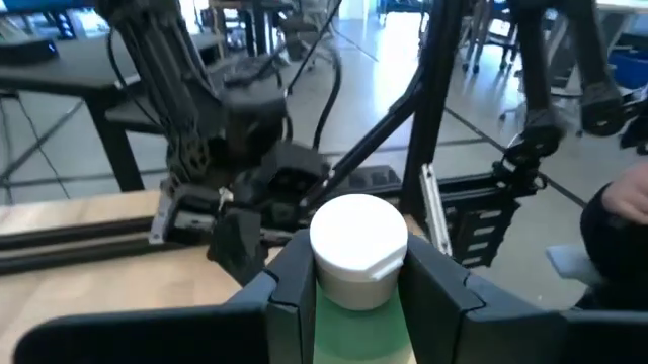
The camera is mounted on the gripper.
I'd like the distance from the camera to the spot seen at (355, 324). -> approx. 9.7 cm
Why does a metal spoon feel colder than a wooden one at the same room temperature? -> Metal conducts heat away from your hand faster than wood does.
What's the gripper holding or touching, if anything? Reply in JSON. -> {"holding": "green object with a round white top"}
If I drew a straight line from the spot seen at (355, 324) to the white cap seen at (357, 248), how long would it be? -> approx. 2.6 cm
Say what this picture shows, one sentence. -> A wrist camera view of black gripper fingers around a white-topped green object, with black robot hardware behind it.
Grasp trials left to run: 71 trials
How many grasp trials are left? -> 71 trials
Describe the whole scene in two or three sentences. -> Two black gripper fingers close around a green object with a white top, above a light wood surface. Black robot arms and frame parts stand behind it, and a person's hand is partly visible at the right edge. The background is a room with dark tables, chairs and a pale tiled floor.
